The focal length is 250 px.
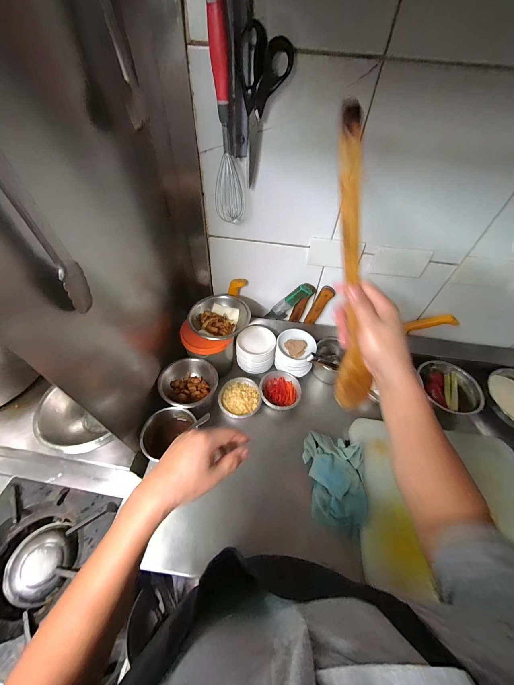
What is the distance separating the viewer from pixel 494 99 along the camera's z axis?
0.450 meters

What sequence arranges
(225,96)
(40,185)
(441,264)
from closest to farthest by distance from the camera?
(225,96)
(40,185)
(441,264)

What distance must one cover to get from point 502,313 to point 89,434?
1.094m

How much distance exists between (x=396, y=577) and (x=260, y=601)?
34.4 cm

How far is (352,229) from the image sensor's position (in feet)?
1.034

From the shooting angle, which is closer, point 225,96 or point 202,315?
point 225,96

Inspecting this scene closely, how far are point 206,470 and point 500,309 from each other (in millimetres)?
845

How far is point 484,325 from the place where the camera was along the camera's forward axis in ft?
2.345

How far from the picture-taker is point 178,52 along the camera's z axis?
374 millimetres

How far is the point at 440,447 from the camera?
1.072 ft

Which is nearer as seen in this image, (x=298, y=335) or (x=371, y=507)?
(x=371, y=507)

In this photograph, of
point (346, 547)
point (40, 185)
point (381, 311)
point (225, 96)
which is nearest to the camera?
point (381, 311)

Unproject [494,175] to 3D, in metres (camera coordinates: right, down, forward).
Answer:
(0.454, -0.318, 0.477)

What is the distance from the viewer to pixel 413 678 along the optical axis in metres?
0.142

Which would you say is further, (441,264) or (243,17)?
(441,264)

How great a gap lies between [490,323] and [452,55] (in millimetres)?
618

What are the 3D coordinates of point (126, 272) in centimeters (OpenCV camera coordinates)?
(-33.0, -17.6, 63.0)

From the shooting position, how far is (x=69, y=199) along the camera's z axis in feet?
1.605

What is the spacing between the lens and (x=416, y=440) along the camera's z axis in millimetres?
327

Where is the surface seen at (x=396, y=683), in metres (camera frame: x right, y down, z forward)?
(0.080, 0.197, 0.144)

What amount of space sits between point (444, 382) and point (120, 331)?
932 millimetres

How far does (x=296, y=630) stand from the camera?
20.7 cm

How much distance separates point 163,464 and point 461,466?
0.390 metres
